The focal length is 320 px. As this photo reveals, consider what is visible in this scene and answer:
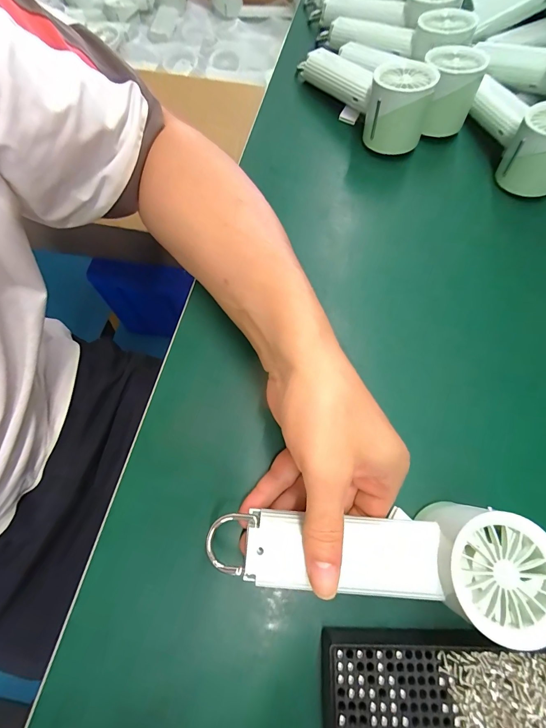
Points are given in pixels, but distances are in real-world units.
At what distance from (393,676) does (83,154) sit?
398 mm

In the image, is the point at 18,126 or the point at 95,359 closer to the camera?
the point at 18,126

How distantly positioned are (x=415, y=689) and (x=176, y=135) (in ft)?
1.386

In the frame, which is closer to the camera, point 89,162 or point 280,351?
point 280,351

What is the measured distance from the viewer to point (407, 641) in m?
0.202

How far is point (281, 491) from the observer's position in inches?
8.81

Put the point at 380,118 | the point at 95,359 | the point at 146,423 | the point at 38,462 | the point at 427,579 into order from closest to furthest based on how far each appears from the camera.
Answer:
1. the point at 427,579
2. the point at 146,423
3. the point at 380,118
4. the point at 38,462
5. the point at 95,359

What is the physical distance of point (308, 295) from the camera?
205 millimetres

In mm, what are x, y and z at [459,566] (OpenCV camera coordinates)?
(103, 112, 179)

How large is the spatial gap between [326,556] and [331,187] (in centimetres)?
35.7

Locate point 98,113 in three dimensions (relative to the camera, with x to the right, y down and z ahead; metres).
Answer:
(-0.121, -0.173, 0.223)

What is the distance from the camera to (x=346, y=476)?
16.5cm

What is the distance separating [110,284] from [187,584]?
2.663ft

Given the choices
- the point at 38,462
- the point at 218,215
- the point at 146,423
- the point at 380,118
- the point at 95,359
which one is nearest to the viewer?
the point at 218,215

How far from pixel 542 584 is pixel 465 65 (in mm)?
450

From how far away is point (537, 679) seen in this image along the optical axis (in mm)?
189

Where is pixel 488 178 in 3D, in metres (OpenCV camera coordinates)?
(0.245, -0.211, 0.365)

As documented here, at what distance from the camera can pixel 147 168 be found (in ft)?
0.843

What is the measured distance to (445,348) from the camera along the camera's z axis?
0.404m

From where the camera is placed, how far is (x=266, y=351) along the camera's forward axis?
217mm

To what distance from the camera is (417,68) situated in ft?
1.081

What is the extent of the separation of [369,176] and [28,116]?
30.8cm
